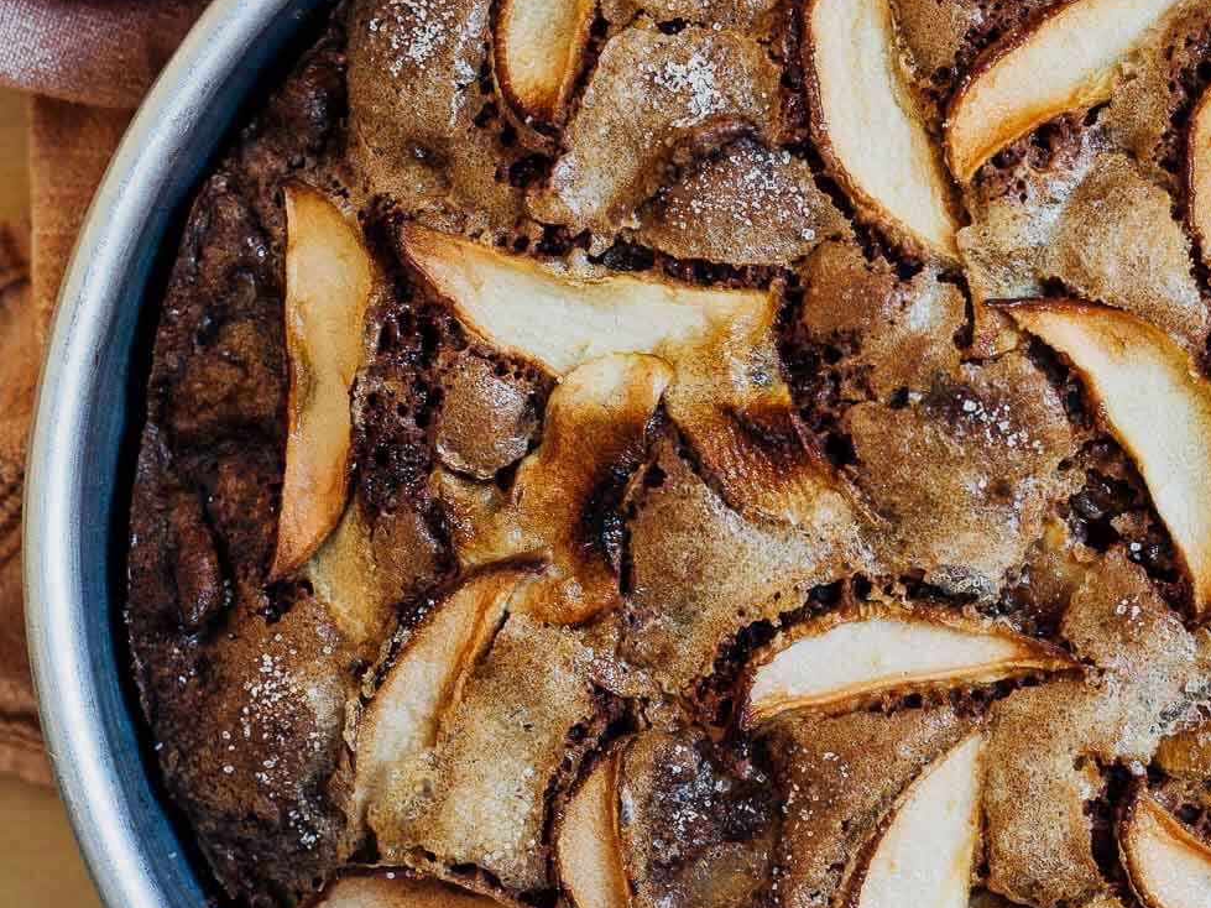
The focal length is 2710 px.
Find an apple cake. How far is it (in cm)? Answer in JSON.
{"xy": [899, 536], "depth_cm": 38.1}
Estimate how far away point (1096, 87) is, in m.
0.384
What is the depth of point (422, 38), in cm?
39.3
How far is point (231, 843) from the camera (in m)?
0.403
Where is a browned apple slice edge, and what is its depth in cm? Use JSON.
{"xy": [319, 370], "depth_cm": 38.9}
